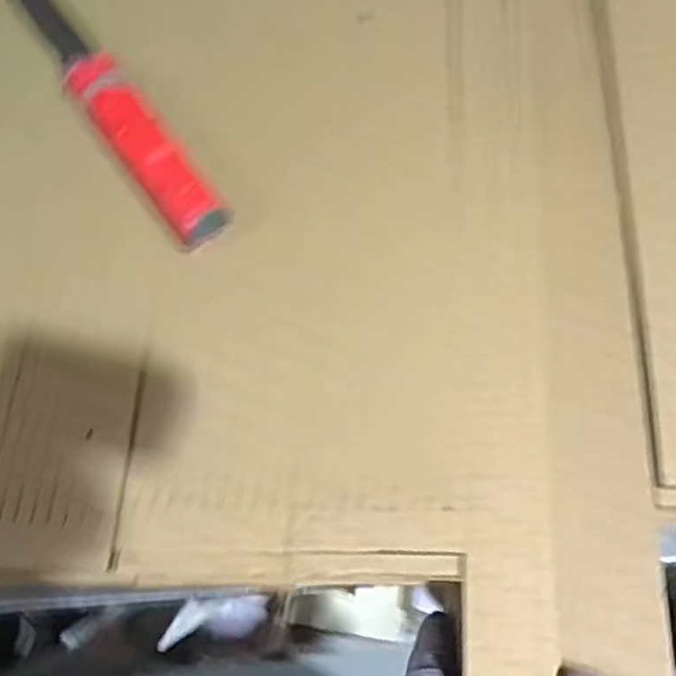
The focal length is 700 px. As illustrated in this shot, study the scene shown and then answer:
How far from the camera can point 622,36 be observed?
427 millimetres

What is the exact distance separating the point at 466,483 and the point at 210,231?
18.4cm

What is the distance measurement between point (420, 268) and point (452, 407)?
0.077m

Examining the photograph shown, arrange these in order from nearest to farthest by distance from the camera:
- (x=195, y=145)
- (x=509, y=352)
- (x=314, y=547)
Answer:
(x=314, y=547), (x=509, y=352), (x=195, y=145)

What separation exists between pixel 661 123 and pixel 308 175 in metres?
0.205

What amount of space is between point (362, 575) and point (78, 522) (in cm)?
13.5

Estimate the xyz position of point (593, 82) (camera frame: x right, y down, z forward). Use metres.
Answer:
(0.148, -0.148, 0.412)

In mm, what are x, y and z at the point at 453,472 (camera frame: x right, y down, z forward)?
(54, 63, 324)

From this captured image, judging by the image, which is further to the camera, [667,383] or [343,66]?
[343,66]

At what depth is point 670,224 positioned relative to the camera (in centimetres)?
38.0

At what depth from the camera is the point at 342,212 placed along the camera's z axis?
381 mm

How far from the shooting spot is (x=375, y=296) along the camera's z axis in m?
0.359

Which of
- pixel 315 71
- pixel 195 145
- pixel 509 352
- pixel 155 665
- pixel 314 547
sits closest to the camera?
pixel 314 547

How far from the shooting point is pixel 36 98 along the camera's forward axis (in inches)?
20.37

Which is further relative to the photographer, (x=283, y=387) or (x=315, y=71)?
(x=315, y=71)

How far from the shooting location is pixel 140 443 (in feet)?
1.113

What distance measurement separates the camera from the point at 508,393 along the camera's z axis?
1.112ft

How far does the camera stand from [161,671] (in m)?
0.895

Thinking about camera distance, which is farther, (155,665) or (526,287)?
(155,665)

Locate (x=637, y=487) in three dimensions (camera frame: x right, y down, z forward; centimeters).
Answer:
(13.9, 6.9, 32.2)

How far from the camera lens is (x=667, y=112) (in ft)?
1.338

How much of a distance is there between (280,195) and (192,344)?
0.317 feet

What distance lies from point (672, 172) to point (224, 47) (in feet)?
0.901
